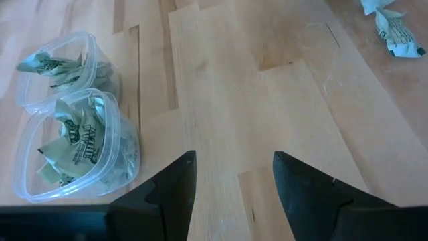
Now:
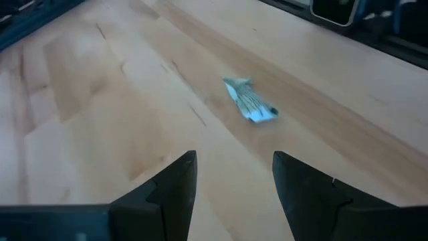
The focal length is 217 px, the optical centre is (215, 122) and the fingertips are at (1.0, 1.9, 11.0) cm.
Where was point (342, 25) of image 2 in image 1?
out of view
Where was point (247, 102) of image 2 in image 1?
[395, 35]
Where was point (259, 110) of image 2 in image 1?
[407, 45]
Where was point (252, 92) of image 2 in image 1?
[405, 27]
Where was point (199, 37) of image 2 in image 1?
out of view
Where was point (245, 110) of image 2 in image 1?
[391, 42]
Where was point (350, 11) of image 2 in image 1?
out of view
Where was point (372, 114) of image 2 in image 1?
out of view
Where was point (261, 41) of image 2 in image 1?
out of view
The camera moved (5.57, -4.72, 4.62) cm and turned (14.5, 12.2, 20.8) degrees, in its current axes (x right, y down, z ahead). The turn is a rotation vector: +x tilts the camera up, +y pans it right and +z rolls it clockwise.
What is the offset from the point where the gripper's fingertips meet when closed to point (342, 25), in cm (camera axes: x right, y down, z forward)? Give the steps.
Same point in image 1: out of view, so can't triangulate
Estimated depth ≈ 18.8 cm
Right of the camera = (x − centre x) × depth / focal length = (342 − 215) × 18.8 / 217 = 11.0 cm
Down from the camera = (y − centre y) × depth / focal length = (25 − 122) × 18.8 / 217 = -8.4 cm
Offset = (right, down, depth) − fingertips = (11.0, -8.4, 18.8) − (1.0, 1.9, 11.0) = (10.0, -10.3, 7.8) cm
Would the fingertips close on that exact spot? no
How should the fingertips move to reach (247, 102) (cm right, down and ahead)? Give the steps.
Same point in image 1: (395, 35)
Lens distortion: small
Without the rotation = (395, 35) rotated by (-14.5, -12.2, -20.8) degrees = (294, 61)
Shift in x = 294 − 247 = 47 px
Pixels from centre = 294 − 215 = 79 px
Depth = (focal length × move right − pixels from centre × move ahead) / shift = (217 × 5.57 − 79 × 4.62) / 47 = (1208.69 − 364.98) / 47 = 843.71 / 47 = 18.0 cm
Right of the camera = (x − centre x) × depth / focal length = (247 − 215) × 18.0 / 217 = 2.7 cm
Down from the camera = (y − centre y) × depth / focal length = (102 − 122) × 18.0 / 217 = -1.7 cm
Offset = (right, down, depth) − fingertips = (2.7, -1.7, 18.0) − (1.0, 1.9, 11.0) = (1.7, -3.6, 7.0) cm
Would the fingertips close on that exact spot? no
